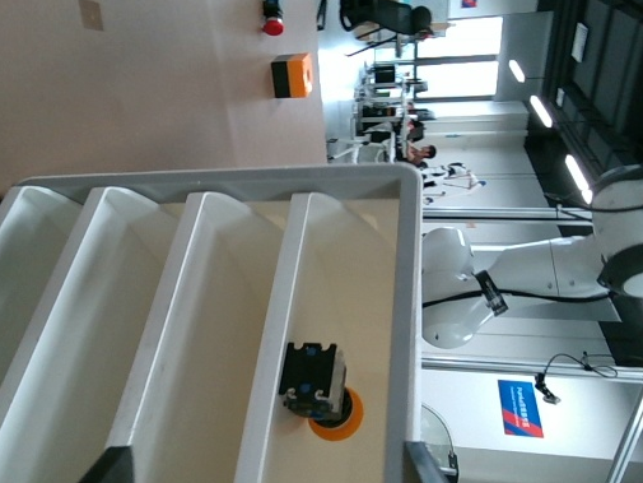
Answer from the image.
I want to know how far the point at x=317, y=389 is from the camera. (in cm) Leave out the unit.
26

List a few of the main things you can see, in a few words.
Divided bin, white robot arm, black motor-like part, orange ring, people, ceiling lights

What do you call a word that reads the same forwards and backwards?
A palindrome

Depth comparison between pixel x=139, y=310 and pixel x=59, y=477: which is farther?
pixel x=139, y=310

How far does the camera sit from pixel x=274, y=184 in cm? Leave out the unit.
30

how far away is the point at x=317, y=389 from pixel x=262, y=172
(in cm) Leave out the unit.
13

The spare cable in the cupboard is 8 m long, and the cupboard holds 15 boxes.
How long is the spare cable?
The spare cable is 8 m long.

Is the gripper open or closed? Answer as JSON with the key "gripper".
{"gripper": "open"}

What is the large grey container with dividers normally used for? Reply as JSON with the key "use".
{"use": "sorting and storing items in separate compartments"}

